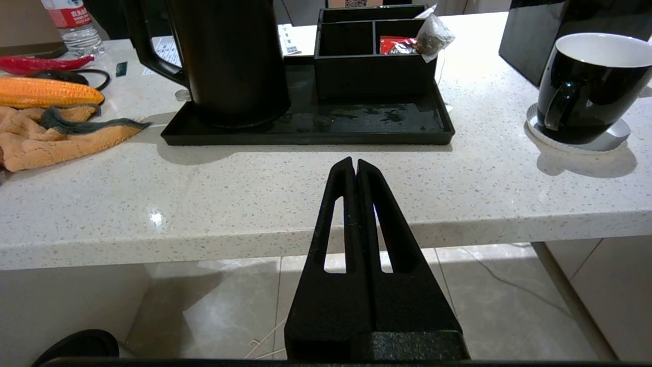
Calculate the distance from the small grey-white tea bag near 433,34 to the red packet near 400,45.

approx. 9.0 cm

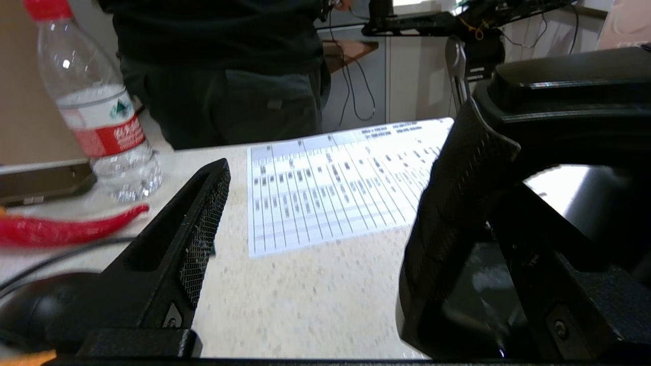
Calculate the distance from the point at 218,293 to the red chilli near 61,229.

approx. 18.2 cm

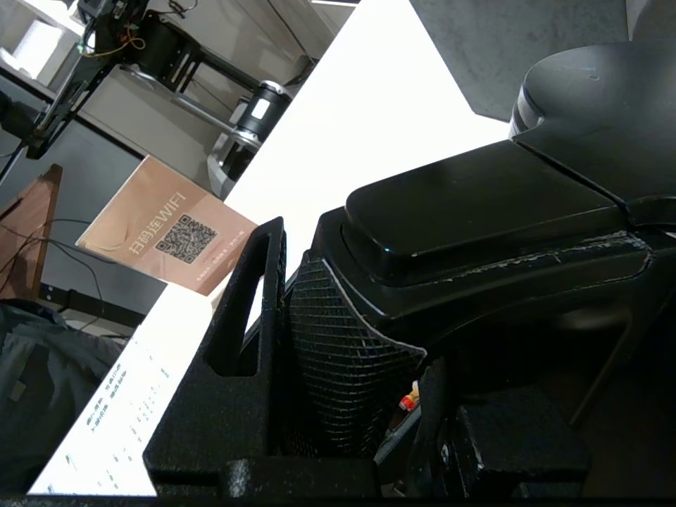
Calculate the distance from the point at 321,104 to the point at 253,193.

approx. 13.3 cm

